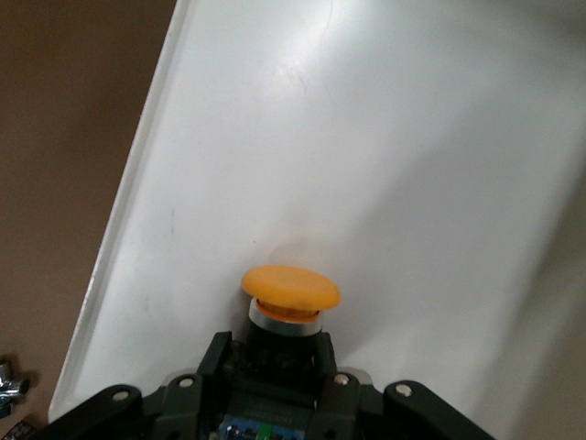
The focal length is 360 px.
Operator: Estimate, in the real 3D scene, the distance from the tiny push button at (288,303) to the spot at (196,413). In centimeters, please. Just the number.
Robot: 4.6
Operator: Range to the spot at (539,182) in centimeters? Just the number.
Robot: 16.0
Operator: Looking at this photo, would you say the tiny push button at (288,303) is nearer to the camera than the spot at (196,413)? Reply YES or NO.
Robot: NO
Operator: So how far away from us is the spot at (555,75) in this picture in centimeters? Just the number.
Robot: 15.5
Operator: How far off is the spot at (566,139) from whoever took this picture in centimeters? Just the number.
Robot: 15.8
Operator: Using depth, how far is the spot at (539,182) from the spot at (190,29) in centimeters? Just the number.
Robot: 16.8
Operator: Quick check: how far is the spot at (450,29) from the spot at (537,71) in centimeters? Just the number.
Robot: 4.4
